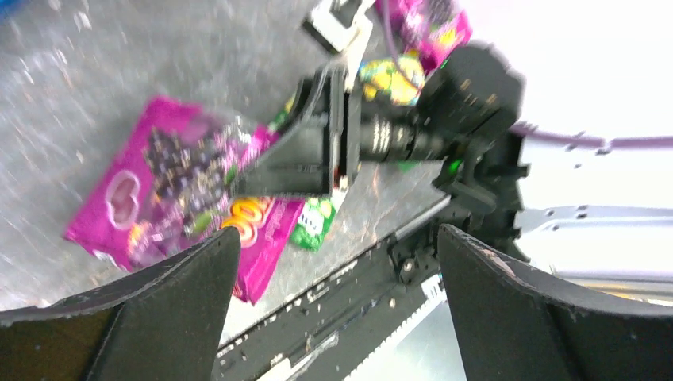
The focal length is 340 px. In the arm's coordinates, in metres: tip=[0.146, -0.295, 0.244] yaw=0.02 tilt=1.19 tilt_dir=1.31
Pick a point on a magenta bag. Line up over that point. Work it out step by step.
Magenta bag: at (159, 204)
Where the gripper would land: (205, 255)
Error right in the picture ≈ -0.052 m
Error up in the picture ≈ 0.034 m
Picture right, in the arm's axes = (cos(yaw), sin(yaw)) = (cos(0.02), sin(0.02)) = (1.000, 0.020)
Picture up, in the arm's axes = (-sin(yaw), cos(yaw)) = (-0.020, 1.000)
Move = error right × picture right + error up × picture up = -0.052 × (1.000, 0.020) + 0.034 × (-0.020, 1.000) = (-0.053, 0.033) m
Goal = tip + move = (0.146, -0.295) + (-0.053, 0.033) = (0.093, -0.262) m
Distance to move = √((-0.053)² + 0.033²) = 0.062 m
Lined up already (within 0.02 m)? 0.062 ≥ 0.02, so no
